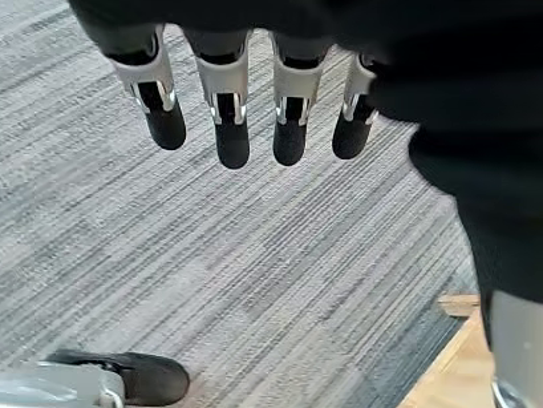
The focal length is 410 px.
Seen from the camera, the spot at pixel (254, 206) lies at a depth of 0.677 meters.
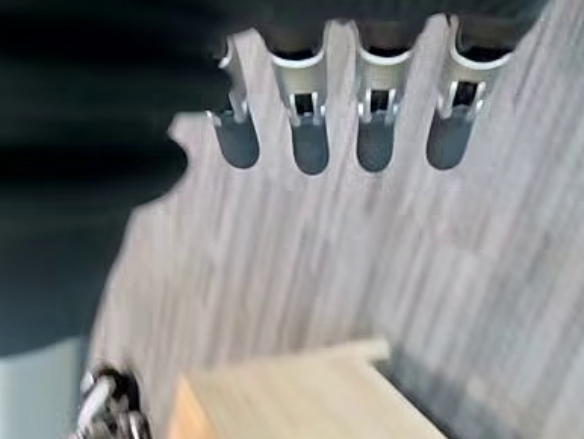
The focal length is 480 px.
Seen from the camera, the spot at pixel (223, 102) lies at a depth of 0.076 meters.
